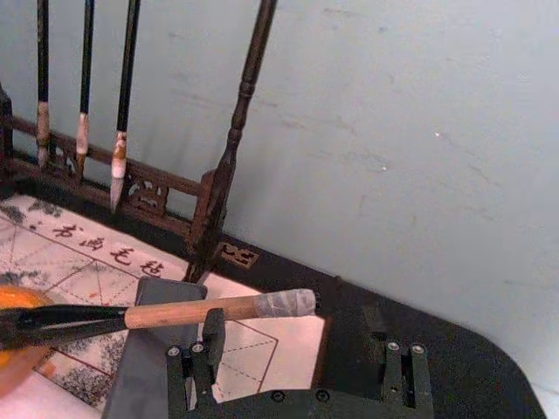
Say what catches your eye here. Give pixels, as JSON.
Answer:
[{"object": "brush", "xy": [202, 311]}]

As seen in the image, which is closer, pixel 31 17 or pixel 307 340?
pixel 307 340

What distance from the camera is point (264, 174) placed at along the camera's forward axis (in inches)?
16.68

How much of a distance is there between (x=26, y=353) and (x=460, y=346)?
1.350 ft

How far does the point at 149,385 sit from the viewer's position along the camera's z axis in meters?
0.18

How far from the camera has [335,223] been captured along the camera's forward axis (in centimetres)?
42.2

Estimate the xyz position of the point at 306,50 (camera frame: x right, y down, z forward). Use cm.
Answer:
(3.0, -16.8, 36.0)

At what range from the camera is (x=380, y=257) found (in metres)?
0.42

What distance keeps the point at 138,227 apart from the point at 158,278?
6.94 inches

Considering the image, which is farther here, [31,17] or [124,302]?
[31,17]

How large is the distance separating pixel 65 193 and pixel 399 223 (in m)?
0.41

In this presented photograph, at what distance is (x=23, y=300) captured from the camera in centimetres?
26.1

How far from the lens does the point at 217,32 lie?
37.7cm

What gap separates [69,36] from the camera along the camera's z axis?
0.42 m

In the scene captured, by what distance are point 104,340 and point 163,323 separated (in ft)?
0.35

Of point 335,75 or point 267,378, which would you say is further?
point 335,75

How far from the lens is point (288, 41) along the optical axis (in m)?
0.36

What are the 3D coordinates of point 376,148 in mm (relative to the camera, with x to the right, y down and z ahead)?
(109, -67, 379)
